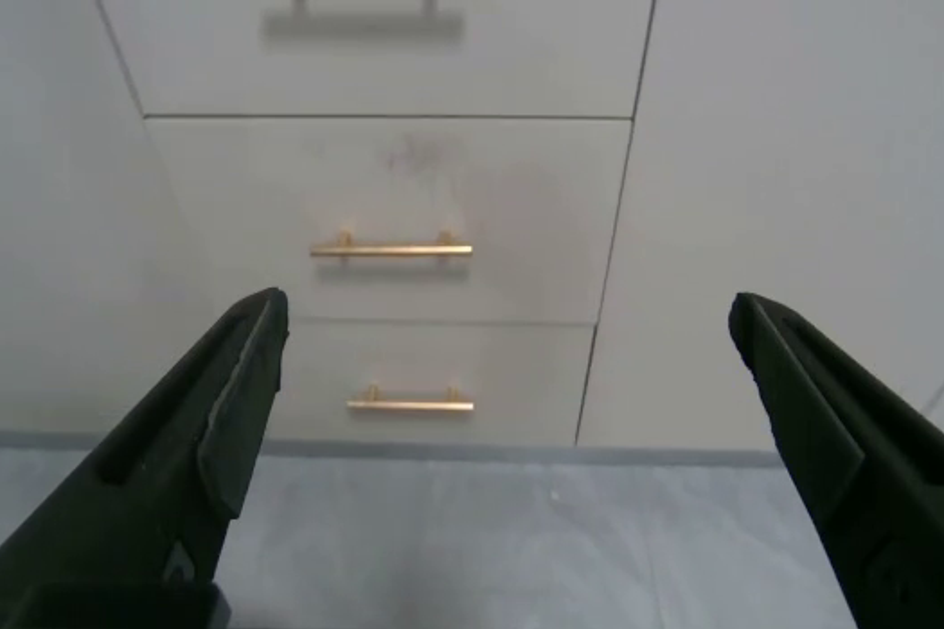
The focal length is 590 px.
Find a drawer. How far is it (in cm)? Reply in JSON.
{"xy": [506, 182], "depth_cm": 47.9}
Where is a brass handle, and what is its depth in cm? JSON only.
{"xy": [371, 403], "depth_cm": 65.6}
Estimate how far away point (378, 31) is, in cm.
40.7
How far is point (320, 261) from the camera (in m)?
0.546
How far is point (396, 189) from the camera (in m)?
0.490
